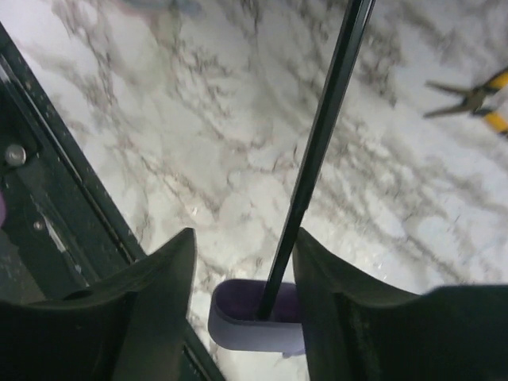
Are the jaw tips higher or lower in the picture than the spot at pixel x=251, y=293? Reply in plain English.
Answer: The jaw tips are higher in the picture.
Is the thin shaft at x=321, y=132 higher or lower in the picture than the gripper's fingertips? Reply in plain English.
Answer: In the picture, the thin shaft at x=321, y=132 appears higher than the gripper's fingertips.
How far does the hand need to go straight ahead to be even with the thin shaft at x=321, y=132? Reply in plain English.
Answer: 1.6 cm more.
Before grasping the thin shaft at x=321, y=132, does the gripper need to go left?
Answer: no
